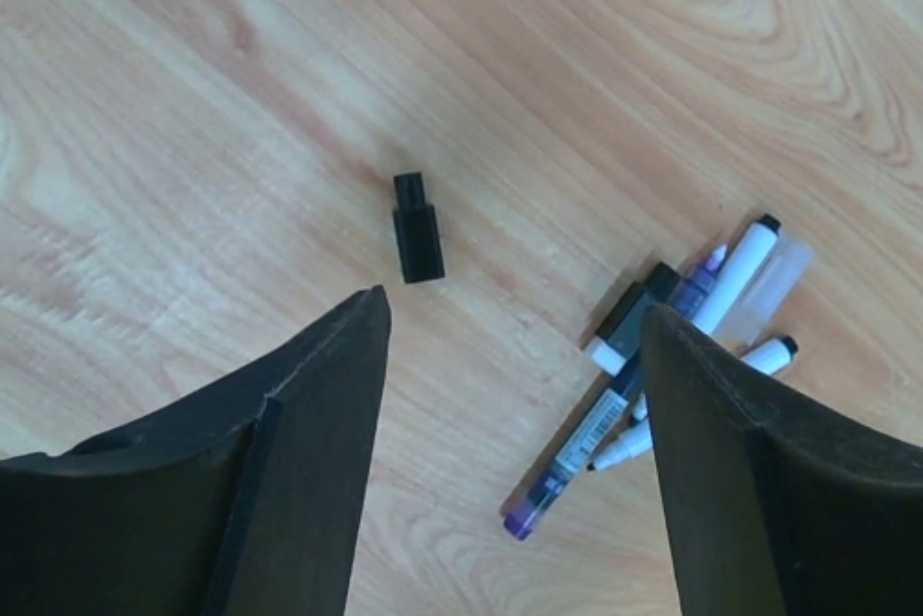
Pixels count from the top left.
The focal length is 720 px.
I need to know whether the white pen located at [771, 355] is less than 9 in from the hand's fingertips. (yes/no) yes
